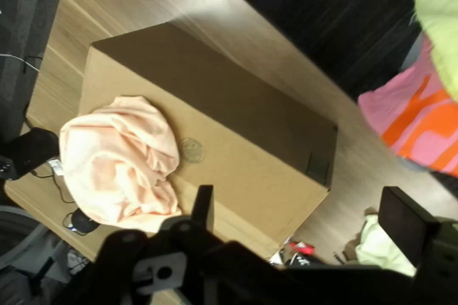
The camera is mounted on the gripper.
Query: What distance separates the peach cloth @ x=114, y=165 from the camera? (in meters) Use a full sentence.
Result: Along the camera's viewing axis, the peach cloth @ x=114, y=165 is 0.540 meters out.
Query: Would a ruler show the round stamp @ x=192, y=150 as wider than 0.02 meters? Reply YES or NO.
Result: YES.
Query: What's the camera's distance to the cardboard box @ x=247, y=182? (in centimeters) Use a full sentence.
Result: From the lens, the cardboard box @ x=247, y=182 is about 55.3 centimeters away.
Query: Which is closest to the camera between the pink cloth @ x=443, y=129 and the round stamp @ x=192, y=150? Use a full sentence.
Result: Of the pink cloth @ x=443, y=129 and the round stamp @ x=192, y=150, the lower depth value goes to the pink cloth.
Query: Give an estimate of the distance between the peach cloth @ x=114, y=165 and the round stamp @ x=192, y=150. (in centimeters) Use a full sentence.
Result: In the real scene, the peach cloth @ x=114, y=165 and the round stamp @ x=192, y=150 are separated by 13.7 centimeters, point to point.
